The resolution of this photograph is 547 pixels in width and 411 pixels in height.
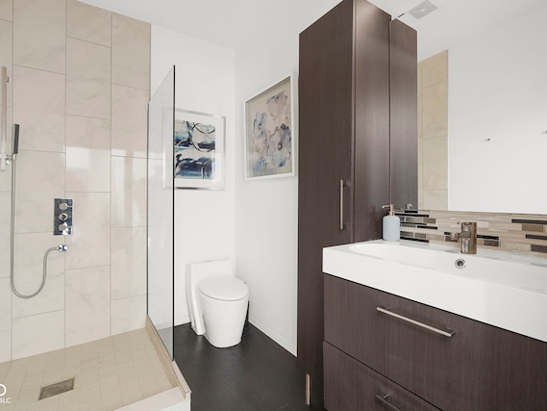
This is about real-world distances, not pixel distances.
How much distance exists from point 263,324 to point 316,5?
2455 mm

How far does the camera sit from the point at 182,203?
256 cm

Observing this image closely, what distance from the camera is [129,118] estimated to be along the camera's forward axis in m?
2.33

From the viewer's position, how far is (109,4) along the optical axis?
2165mm

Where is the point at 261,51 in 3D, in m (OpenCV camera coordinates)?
(-0.10, -1.35, 2.45)

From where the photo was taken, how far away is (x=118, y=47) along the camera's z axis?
227cm

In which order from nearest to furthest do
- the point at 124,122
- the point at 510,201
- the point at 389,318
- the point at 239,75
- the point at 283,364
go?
the point at 389,318 → the point at 510,201 → the point at 283,364 → the point at 124,122 → the point at 239,75

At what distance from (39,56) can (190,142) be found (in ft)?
3.86

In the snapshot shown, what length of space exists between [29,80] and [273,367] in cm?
262

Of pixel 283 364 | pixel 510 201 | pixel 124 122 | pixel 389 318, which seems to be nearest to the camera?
pixel 389 318

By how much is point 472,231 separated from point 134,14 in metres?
2.80

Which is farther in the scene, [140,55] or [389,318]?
[140,55]

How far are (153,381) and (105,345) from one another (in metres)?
0.67

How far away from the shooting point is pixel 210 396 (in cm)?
163

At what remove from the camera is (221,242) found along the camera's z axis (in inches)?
109

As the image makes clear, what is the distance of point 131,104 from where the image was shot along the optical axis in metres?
2.33

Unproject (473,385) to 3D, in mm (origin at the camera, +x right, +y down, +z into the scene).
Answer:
(542, 487, 757)

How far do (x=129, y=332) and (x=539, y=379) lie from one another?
8.38ft

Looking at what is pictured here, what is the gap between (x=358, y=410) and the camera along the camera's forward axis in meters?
1.08

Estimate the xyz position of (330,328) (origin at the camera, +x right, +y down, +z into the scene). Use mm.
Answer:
(247, 536, 1219)

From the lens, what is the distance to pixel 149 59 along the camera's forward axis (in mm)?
2406

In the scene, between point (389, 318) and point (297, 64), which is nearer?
point (389, 318)

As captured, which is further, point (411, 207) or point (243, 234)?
point (243, 234)
